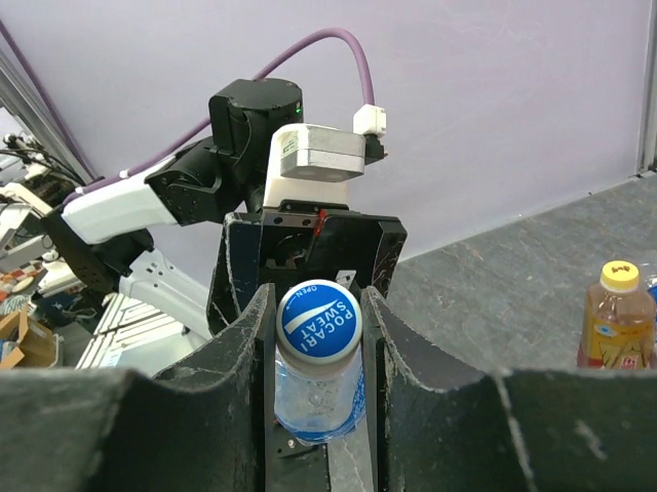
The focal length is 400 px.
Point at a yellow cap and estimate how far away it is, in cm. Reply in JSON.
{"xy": [619, 276], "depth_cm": 38.7}
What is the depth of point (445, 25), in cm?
64.2
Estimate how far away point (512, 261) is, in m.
0.700
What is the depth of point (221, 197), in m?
0.348
